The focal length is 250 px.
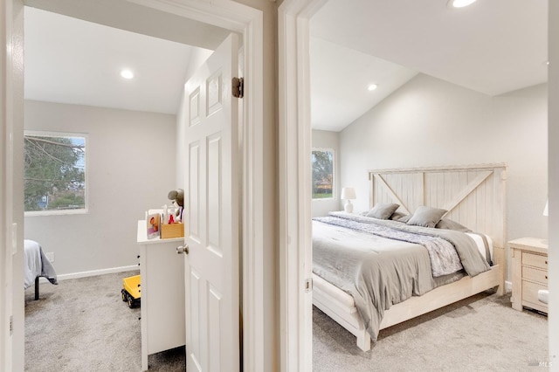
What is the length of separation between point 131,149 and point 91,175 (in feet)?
2.03

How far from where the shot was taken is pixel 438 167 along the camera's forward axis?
3762mm

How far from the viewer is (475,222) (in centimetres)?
331

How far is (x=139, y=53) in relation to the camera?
2.86m

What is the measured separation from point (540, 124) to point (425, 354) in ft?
8.95

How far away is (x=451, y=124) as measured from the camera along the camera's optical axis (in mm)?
3639

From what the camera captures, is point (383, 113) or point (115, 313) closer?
point (115, 313)

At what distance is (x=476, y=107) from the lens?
11.0 ft

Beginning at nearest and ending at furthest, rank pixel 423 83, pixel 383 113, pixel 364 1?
pixel 364 1 < pixel 423 83 < pixel 383 113

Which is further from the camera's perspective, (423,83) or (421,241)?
(423,83)

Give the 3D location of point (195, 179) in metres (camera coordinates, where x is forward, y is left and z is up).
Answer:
(1.55, 0.51, 0.04)

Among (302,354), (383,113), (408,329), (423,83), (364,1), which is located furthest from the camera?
(383,113)

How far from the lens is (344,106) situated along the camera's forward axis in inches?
188

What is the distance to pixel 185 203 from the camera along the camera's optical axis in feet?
5.65

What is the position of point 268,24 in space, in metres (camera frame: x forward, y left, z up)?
(1.17, 0.05, 0.75)

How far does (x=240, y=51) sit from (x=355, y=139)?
445 cm

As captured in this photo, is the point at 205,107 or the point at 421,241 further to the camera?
the point at 421,241

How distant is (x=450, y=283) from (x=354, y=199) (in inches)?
111

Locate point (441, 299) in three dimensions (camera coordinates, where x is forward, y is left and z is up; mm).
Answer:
(2480, -1586, -1116)

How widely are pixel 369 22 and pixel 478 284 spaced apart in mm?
2922

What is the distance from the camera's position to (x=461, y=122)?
3.51 m

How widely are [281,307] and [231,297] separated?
0.24 metres

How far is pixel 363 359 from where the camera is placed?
1.92 meters
